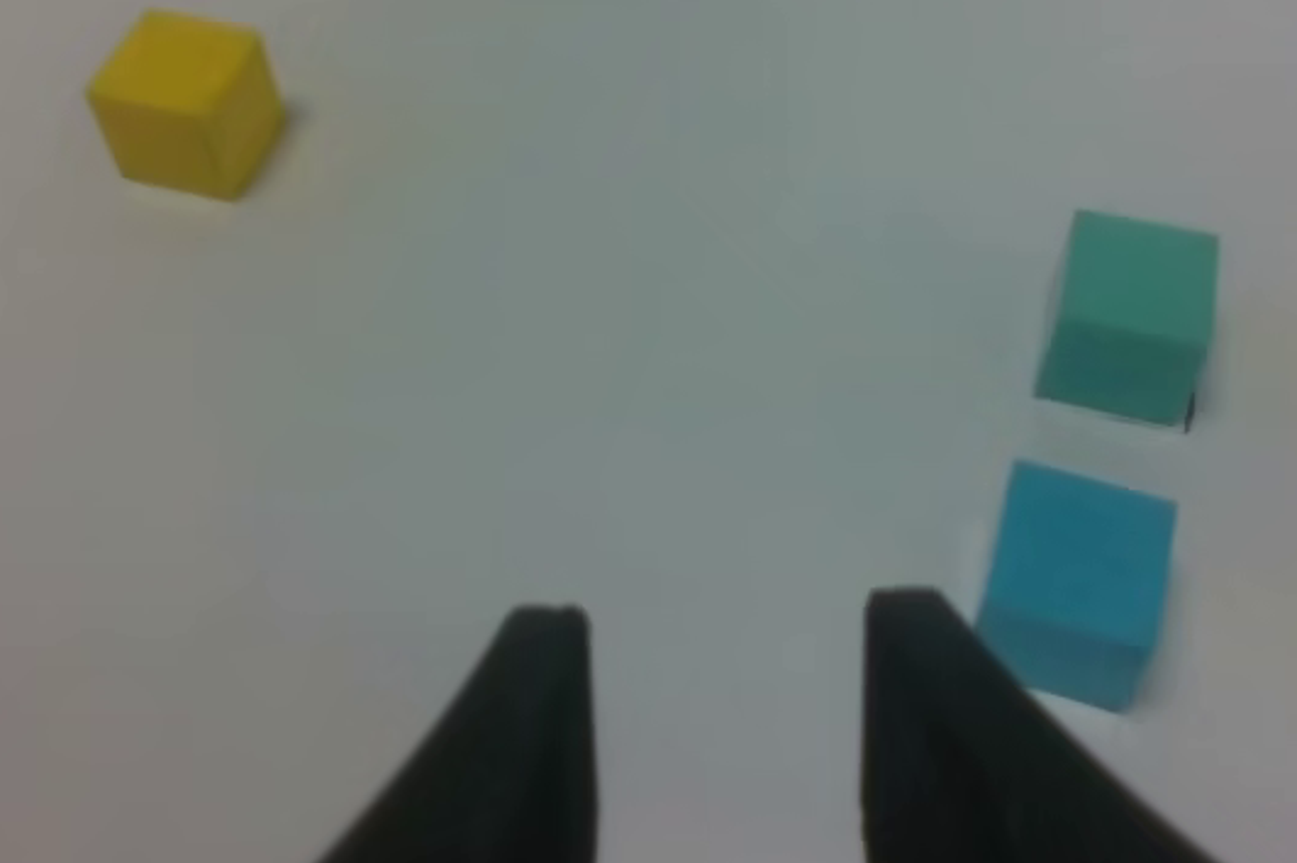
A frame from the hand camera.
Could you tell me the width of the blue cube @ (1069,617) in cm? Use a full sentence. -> The true width of the blue cube @ (1069,617) is 3.7 cm.
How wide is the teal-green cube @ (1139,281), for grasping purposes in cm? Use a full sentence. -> The estimated width of the teal-green cube @ (1139,281) is 3.9 cm.
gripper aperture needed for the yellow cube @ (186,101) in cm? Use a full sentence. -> A gripper closing on the yellow cube @ (186,101) needs an opening of about 5.6 cm.
